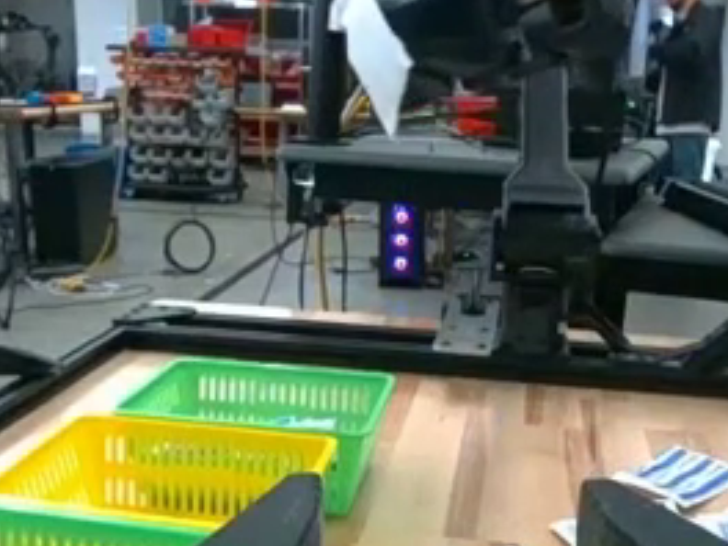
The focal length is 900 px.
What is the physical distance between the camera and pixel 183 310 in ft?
2.86

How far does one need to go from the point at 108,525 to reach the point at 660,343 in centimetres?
58.8

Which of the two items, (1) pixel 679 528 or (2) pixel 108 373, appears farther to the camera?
(2) pixel 108 373

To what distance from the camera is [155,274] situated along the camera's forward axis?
13.194ft

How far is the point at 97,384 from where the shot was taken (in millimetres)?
719

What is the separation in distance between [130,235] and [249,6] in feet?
4.32

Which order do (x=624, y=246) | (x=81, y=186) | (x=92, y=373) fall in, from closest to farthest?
(x=92, y=373) → (x=624, y=246) → (x=81, y=186)

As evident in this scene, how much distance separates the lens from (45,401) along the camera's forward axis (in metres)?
0.68

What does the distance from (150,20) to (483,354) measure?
449.3 cm

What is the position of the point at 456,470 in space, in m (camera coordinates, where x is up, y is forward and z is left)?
(-0.132, 0.587, -0.062)

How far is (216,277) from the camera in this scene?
3996mm

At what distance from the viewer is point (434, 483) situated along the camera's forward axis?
561 millimetres

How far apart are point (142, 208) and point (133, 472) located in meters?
4.69

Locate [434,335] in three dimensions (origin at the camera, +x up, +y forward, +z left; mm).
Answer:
(-59, 827, -65)

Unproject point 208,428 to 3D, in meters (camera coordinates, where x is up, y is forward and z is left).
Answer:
(-0.088, 0.498, 0.088)

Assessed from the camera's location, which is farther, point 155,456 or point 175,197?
point 175,197

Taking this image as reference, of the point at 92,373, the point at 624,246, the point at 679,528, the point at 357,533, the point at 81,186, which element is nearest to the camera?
the point at 679,528

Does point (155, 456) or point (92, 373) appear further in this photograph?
point (92, 373)

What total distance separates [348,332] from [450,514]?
332 mm

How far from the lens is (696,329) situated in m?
1.08

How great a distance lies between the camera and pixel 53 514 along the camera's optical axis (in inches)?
15.19

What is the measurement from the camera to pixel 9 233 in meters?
3.68

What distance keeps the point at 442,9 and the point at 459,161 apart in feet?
2.20
